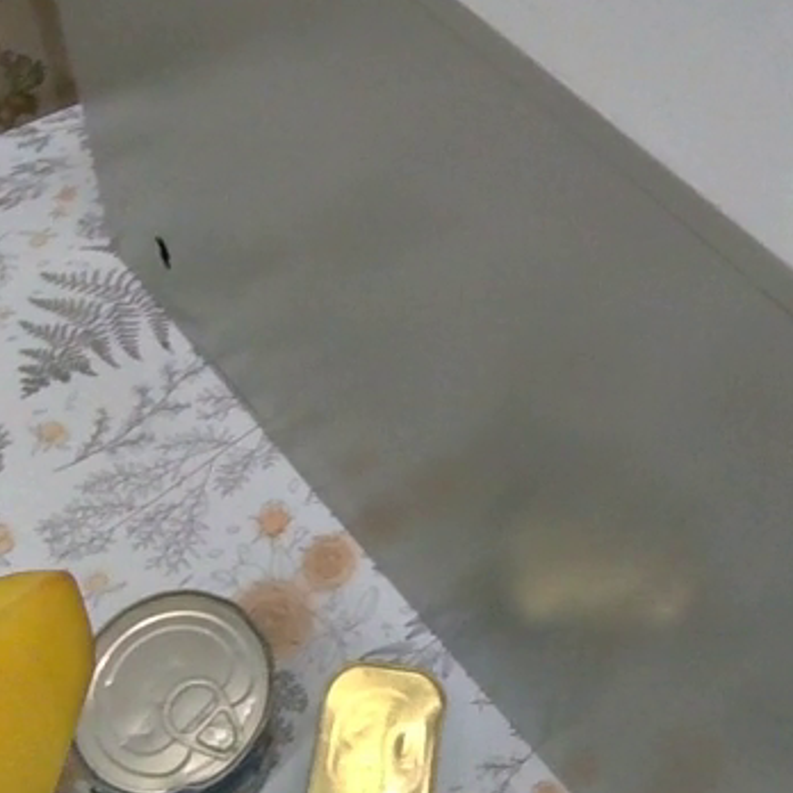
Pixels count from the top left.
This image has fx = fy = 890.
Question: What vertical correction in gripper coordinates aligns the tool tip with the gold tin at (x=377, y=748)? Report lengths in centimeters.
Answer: down 27.5 centimetres

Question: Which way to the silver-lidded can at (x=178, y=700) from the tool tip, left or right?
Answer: left

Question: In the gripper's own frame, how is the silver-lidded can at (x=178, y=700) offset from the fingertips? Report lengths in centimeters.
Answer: left 12.7 centimetres, down 21.1 centimetres and forward 15.7 centimetres

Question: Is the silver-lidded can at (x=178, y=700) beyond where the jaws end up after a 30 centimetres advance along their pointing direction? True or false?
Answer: false

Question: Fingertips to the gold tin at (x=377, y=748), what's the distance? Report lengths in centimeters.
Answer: 33.7 centimetres

